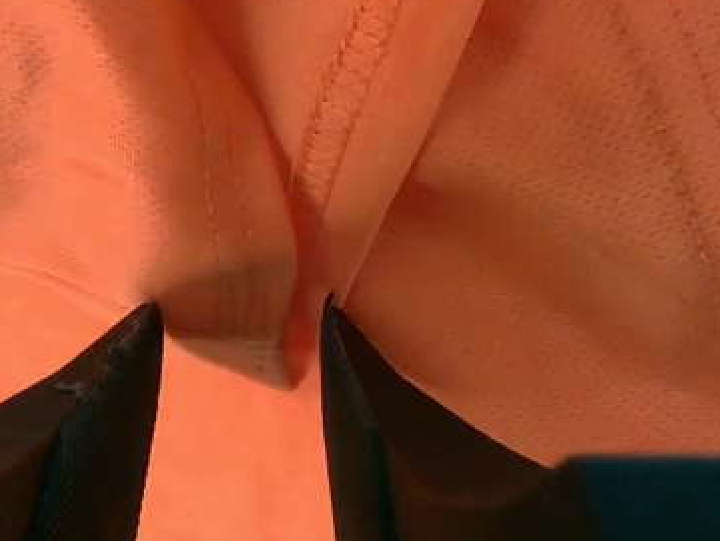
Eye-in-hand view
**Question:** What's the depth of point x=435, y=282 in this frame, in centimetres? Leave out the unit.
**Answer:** 14.6

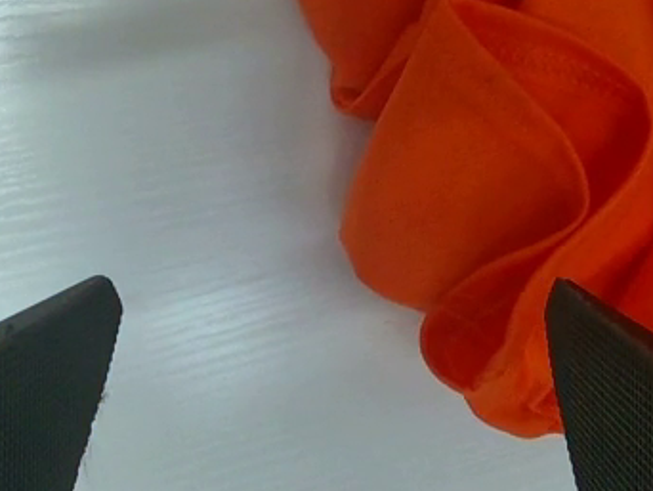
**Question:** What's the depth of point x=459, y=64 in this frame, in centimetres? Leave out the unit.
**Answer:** 18.4

